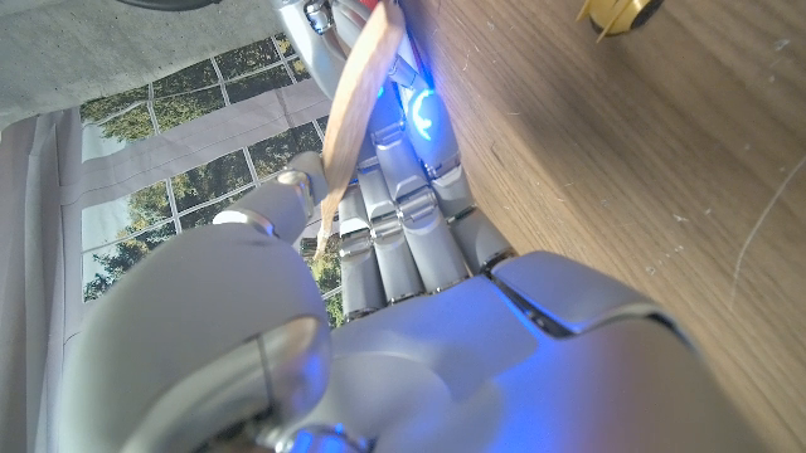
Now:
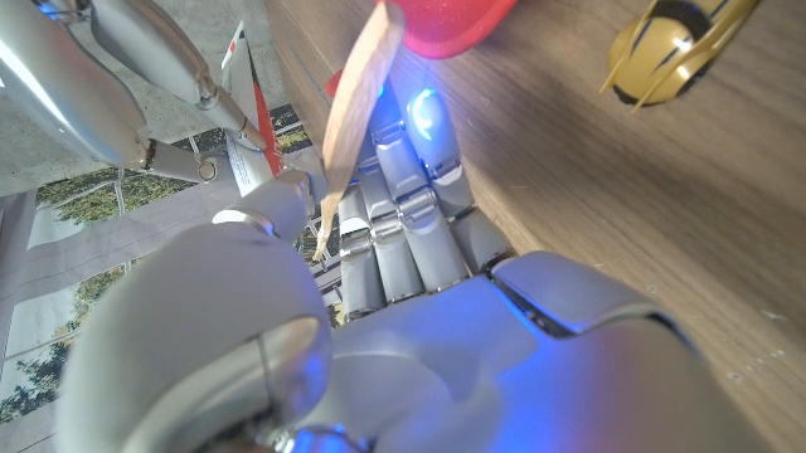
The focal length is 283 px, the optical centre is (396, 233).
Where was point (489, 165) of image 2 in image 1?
[490, 92]
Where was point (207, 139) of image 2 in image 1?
[228, 60]
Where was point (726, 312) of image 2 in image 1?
[651, 218]
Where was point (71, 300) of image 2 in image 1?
[125, 208]
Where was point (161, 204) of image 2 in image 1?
[191, 126]
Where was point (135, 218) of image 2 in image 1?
[169, 138]
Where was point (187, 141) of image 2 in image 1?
[209, 62]
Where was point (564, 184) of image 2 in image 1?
[549, 110]
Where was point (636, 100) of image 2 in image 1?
[601, 29]
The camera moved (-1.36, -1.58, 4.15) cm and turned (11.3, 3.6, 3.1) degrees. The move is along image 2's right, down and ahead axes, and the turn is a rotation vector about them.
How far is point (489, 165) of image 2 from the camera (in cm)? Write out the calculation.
Same point in image 1: (490, 92)
Lens distortion: small, but non-square pixels can throw off triangulation
Depth by eye ≈ 22.7 cm
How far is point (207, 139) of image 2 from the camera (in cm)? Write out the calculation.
Same point in image 1: (228, 60)
Lens distortion: small, but non-square pixels can throw off triangulation
Depth by eye ≈ 89.1 cm
